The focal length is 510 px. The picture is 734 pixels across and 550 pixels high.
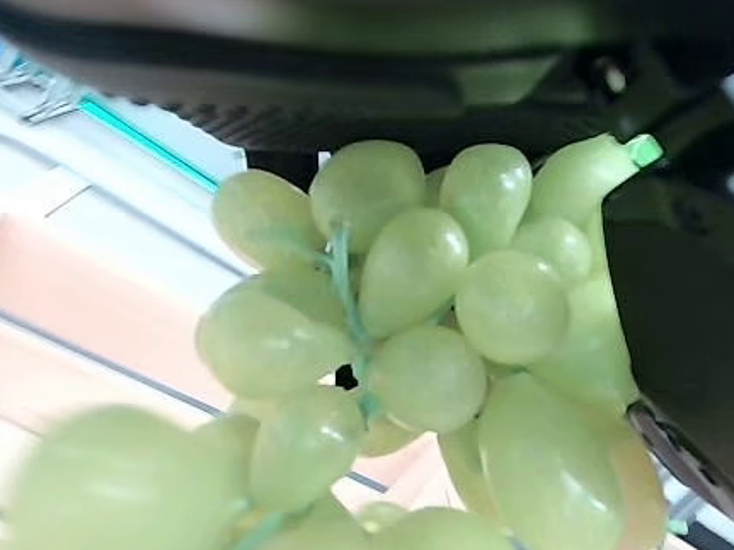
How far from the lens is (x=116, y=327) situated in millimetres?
298

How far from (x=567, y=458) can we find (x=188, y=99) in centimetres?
6.9

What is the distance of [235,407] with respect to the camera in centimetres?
9.1

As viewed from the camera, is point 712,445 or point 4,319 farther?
point 4,319

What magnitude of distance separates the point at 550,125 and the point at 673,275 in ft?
0.09

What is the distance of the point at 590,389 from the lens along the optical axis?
78mm

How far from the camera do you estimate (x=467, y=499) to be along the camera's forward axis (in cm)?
8.3

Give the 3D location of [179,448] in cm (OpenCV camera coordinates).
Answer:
(-2.8, 2.6, 7.7)

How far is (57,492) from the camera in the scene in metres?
0.07

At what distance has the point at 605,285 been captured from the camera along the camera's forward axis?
8.1 centimetres

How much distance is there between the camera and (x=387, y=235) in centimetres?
8.2

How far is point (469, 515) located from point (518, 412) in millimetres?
17

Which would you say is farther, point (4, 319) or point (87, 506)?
point (4, 319)

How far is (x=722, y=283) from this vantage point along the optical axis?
5.7 cm

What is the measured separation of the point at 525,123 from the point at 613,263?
0.075 feet

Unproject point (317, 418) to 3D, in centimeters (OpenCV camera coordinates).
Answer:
(-0.7, 2.2, 7.8)

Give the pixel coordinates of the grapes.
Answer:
(409, 317)

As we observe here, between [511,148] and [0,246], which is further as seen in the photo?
[0,246]
